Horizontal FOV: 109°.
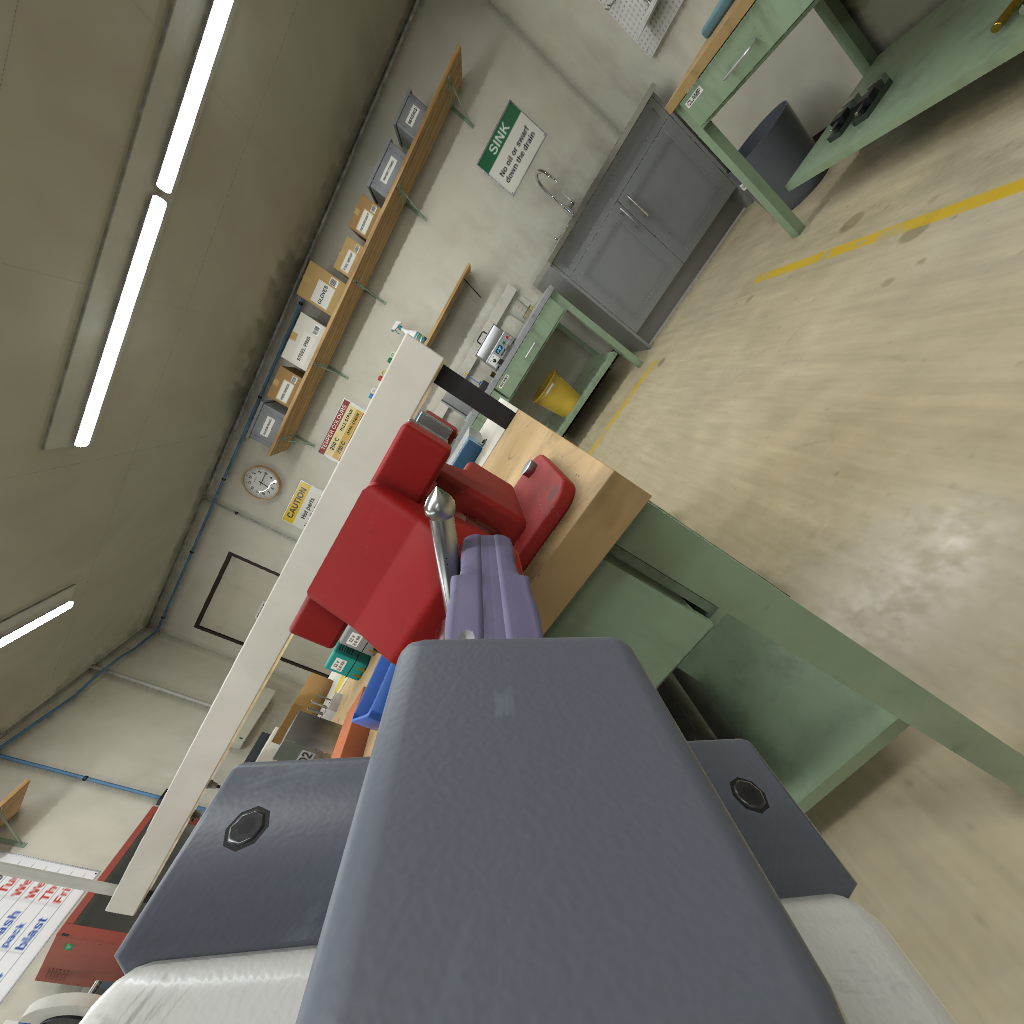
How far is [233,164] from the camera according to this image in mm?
1762

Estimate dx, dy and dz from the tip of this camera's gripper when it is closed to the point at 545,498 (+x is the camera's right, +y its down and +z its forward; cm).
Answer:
(3.8, -2.9, 11.8)

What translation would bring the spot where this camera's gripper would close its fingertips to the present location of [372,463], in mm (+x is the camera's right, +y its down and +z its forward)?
(-267, -115, 563)

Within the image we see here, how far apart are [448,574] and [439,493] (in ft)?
0.112

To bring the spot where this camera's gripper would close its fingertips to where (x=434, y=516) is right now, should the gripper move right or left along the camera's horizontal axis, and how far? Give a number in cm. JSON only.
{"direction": "left", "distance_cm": 1.8}

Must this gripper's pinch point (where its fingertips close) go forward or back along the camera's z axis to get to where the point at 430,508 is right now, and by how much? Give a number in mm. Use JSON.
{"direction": "back", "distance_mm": 28}

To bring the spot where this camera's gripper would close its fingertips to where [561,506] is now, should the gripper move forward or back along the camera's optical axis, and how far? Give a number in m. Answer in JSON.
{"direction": "forward", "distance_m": 0.101}

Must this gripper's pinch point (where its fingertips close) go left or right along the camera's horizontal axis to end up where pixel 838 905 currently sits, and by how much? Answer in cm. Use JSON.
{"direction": "right", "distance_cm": 4.8}

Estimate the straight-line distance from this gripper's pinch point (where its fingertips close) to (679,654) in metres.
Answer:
0.235

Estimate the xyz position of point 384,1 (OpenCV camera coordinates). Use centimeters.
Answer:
(-72.4, -289.8, 207.3)

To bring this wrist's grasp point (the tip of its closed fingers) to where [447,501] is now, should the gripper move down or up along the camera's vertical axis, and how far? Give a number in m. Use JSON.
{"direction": "up", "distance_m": 0.022}

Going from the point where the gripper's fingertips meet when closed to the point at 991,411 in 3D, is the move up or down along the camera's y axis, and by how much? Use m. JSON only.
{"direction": "up", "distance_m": 0.227}

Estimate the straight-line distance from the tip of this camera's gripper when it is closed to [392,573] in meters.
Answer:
0.054

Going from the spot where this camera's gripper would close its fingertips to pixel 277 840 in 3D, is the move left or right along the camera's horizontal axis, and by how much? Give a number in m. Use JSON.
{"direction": "left", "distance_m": 0.017}

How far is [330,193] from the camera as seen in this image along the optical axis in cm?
255.5

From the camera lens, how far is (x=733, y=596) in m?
0.311

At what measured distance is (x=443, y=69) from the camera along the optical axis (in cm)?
240.4

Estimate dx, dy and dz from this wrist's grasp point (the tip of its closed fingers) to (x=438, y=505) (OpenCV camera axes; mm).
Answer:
(-16, -21, -29)
